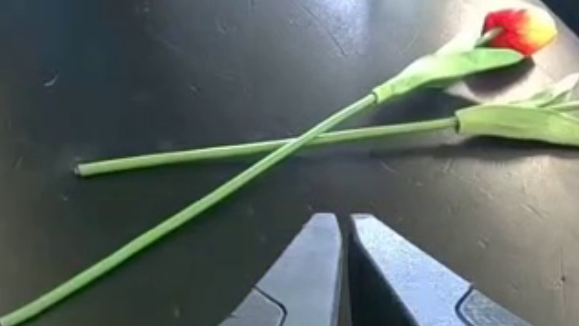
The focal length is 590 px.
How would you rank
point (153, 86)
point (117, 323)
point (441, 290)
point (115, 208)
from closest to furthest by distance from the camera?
point (441, 290)
point (117, 323)
point (115, 208)
point (153, 86)

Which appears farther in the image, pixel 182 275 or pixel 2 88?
pixel 2 88

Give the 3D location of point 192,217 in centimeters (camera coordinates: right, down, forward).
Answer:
(-3.9, 2.2, 24.1)

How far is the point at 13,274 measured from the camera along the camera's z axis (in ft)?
0.697

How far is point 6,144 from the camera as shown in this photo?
24.6cm

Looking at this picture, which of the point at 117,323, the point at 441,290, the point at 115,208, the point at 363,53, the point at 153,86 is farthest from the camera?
the point at 363,53

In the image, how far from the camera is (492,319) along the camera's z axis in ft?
0.222

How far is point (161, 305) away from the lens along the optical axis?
0.216 m

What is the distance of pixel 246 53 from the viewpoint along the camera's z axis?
1.018 feet

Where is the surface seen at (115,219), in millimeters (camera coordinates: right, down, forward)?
(-68, 22, 234)

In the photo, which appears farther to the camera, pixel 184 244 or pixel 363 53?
pixel 363 53

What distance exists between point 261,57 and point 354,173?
3.30 inches

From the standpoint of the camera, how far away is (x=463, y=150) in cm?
29.7

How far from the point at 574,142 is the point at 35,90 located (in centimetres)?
27.0

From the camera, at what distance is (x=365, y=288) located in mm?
88

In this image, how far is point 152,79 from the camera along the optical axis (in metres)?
0.285

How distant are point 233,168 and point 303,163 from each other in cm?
3.2

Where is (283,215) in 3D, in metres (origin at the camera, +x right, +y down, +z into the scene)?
(-0.003, 0.022, 0.251)

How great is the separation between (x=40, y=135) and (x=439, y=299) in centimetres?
22.0

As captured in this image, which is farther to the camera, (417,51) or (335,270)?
(417,51)

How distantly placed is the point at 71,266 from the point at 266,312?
0.169 m

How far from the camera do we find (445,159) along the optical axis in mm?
291

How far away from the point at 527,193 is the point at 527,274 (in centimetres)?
4.7
